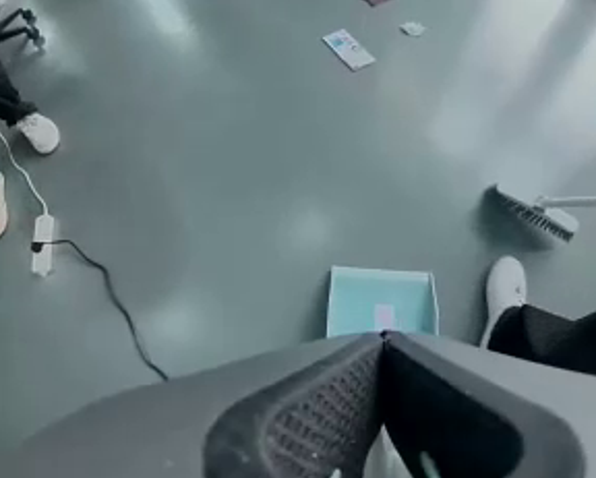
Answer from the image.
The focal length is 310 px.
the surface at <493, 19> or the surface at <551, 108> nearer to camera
The surface at <551, 108>.
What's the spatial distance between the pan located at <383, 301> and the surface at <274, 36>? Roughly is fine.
~103 cm.
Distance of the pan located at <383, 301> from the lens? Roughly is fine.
~74 cm.
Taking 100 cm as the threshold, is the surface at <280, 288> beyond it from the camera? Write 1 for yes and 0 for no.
0
